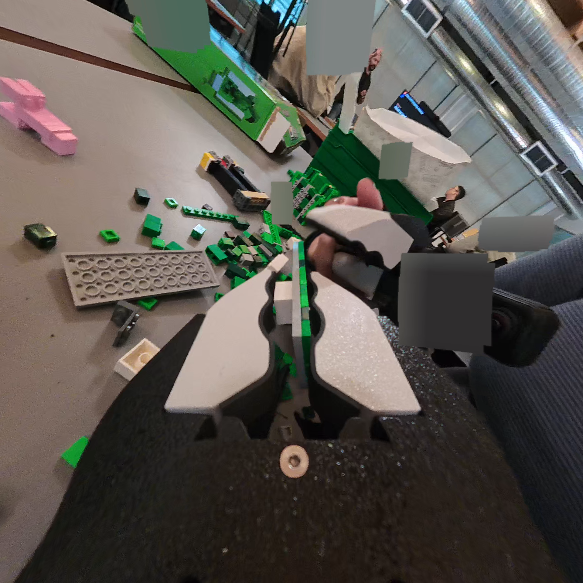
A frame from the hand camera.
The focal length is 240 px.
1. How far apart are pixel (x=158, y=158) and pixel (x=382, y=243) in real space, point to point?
about 23.7 cm
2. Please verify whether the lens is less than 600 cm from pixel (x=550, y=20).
yes
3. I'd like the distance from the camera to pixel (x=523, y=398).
about 21.6 cm
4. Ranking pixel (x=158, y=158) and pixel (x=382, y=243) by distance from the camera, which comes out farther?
pixel (x=158, y=158)
